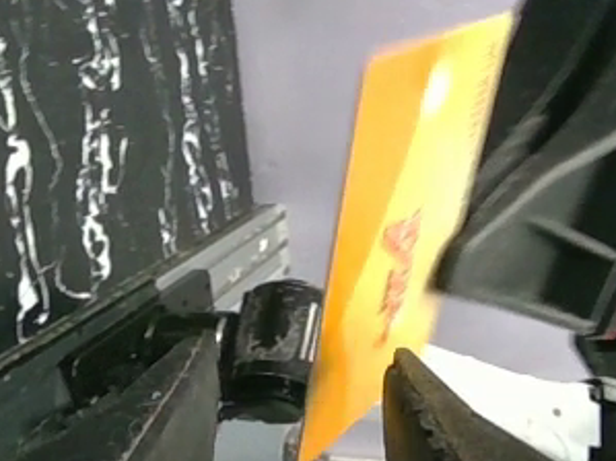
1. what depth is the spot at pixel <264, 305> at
52 cm.
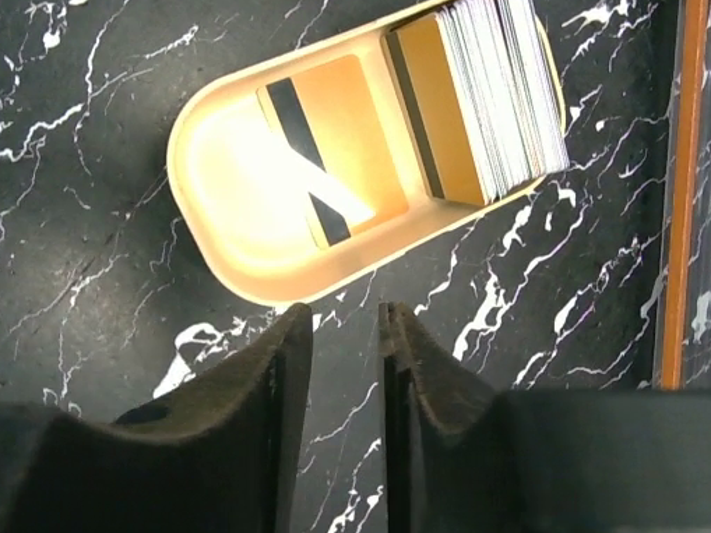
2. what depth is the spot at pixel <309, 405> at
31 cm.
